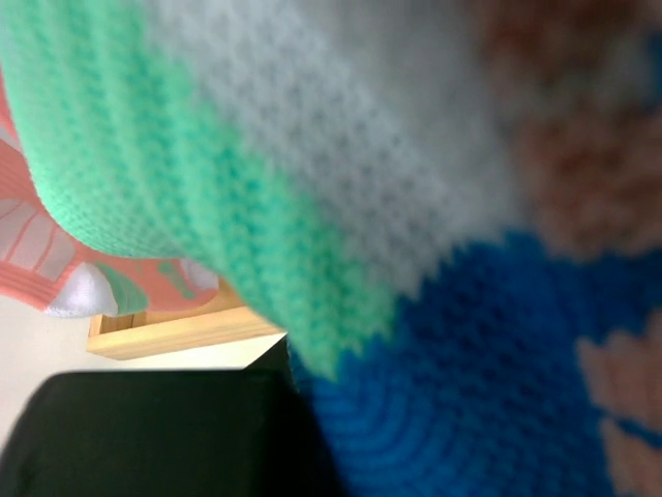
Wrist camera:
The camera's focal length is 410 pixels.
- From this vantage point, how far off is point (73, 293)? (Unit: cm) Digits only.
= 25.0
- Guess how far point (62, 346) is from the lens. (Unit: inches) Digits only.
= 19.5
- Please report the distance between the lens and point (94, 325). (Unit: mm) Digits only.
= 430
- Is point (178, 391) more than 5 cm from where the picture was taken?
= Nope
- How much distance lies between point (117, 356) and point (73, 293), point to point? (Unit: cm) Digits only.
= 23.3
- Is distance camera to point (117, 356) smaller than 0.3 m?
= Nope
